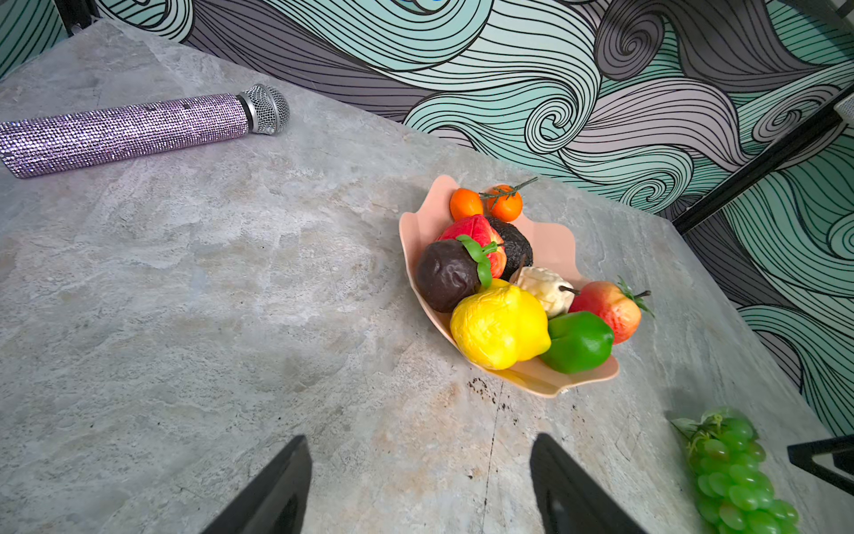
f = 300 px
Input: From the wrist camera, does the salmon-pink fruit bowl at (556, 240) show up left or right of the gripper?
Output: Right
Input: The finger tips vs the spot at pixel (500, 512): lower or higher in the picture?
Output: Higher
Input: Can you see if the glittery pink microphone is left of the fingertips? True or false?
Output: True
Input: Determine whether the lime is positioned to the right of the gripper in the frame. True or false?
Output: True
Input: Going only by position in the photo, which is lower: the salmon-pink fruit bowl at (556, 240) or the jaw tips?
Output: The jaw tips
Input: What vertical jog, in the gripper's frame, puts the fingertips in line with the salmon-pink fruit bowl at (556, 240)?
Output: 5.0 cm down
